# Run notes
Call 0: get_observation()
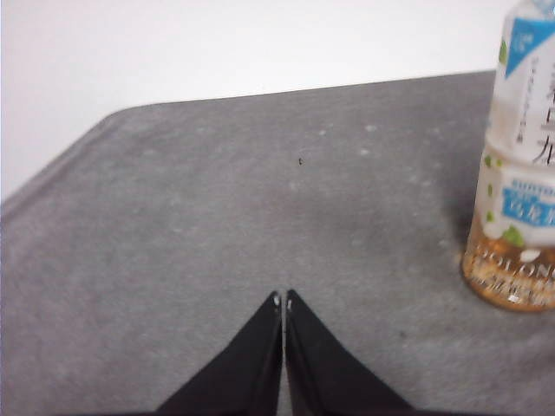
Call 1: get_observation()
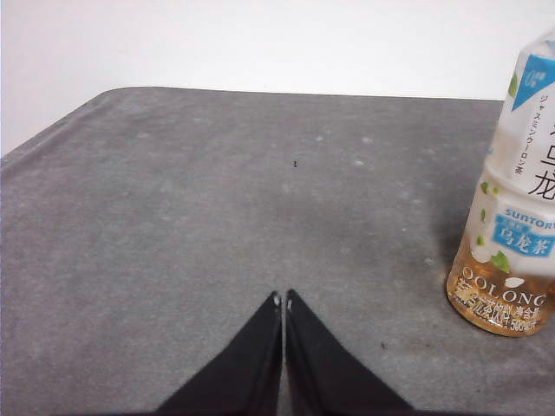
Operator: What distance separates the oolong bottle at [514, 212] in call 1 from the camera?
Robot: 8.6 inches
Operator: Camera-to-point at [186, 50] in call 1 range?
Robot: 25.3 inches
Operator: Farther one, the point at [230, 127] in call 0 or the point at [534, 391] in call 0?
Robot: The point at [230, 127] in call 0
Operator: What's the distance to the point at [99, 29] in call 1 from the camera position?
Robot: 25.0 inches
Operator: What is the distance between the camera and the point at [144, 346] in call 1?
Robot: 9.7 inches
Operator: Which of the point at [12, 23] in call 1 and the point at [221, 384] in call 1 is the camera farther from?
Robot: The point at [12, 23] in call 1
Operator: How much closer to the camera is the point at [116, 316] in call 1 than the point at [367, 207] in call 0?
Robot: 3.9 inches
